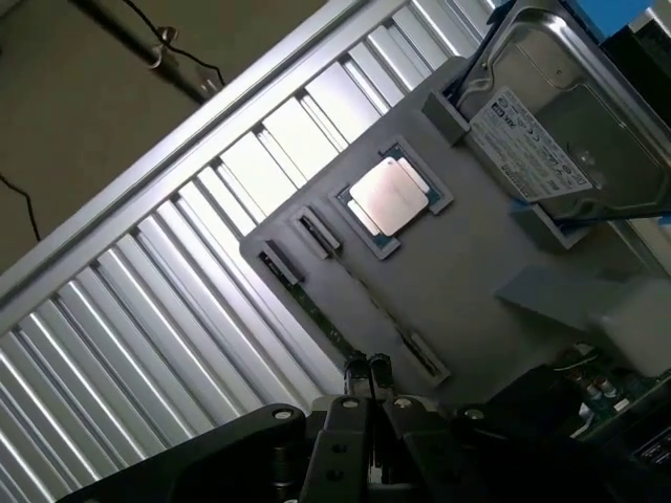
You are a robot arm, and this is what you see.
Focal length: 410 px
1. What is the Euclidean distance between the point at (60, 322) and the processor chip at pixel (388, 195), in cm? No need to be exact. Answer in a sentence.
It's about 26cm.
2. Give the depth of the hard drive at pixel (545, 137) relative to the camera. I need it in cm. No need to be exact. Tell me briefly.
Around 19cm.
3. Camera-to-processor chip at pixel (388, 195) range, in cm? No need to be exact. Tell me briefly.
Maybe 27cm.
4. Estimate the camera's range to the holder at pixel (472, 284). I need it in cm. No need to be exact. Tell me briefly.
Close to 28cm.
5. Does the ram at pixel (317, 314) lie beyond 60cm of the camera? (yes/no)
No.
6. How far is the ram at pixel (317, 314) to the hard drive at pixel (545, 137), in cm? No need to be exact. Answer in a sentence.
That's roughly 17cm.
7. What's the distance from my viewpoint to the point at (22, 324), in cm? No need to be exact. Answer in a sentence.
The camera is 31cm from the point at (22, 324).
